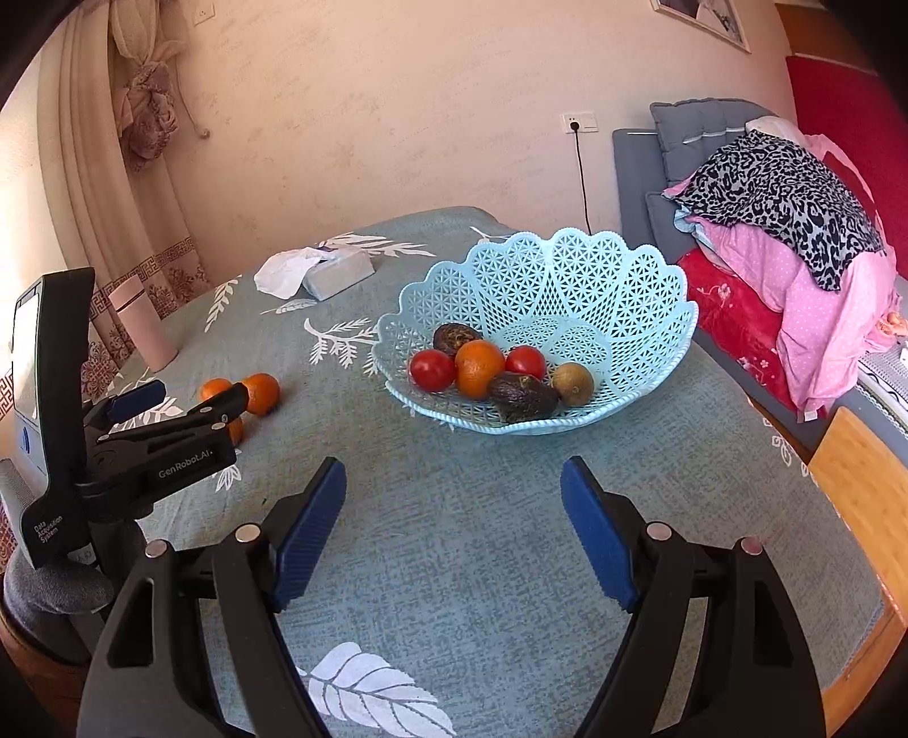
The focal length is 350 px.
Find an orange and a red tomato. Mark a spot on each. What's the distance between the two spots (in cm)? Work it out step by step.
Orange: at (480, 360), depth ≈ 21.6 cm
Red tomato: at (433, 370), depth ≈ 21.1 cm
Difference across the image ≈ 3.0 cm
Depth difference = 21.6 - 21.1 = 0.5 cm
Total distance = √(difference across the image² + depth difference²) = √(3.0² + 0.5²) = 3.0 cm
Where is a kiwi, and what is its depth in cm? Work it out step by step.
Position in the image: (572, 380)
Edges: (562, 364), (586, 403)
Size in pixels = √((586 - 562)² + (403 - 364)²) = 46 px
Actual size ≈ 2.7 cm
Depth = focal length · actual size / size in pixels = 350 · 2.7 / 46 = 20.5 cm
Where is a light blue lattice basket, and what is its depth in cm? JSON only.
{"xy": [603, 306], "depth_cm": 25.9}
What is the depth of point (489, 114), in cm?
101.4
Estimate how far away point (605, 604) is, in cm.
11.2
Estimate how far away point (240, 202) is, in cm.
94.8
